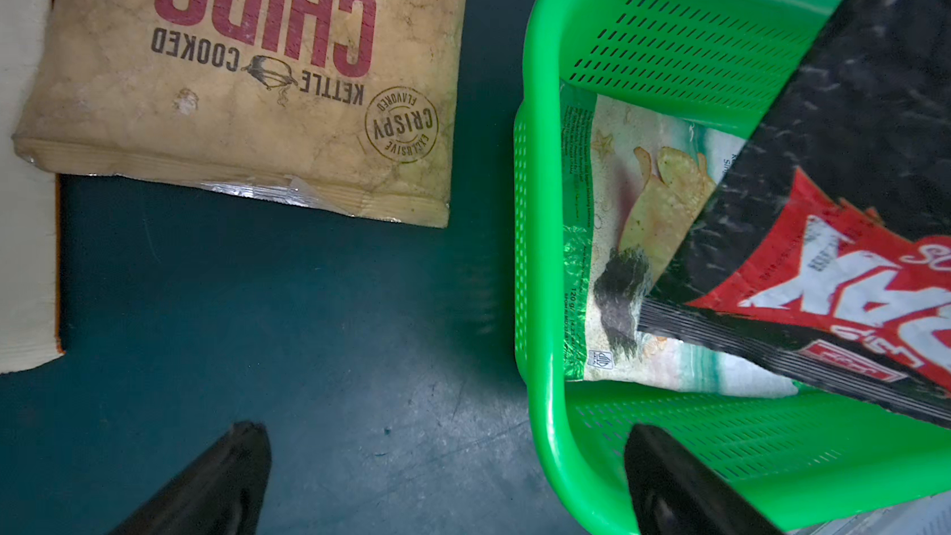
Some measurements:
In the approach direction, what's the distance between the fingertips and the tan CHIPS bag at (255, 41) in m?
0.167 meters
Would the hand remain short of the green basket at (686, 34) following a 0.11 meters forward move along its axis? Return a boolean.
true
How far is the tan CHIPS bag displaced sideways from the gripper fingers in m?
0.105 meters to the left
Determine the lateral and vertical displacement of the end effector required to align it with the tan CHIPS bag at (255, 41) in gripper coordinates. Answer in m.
0.105 meters to the left and 0.081 meters up
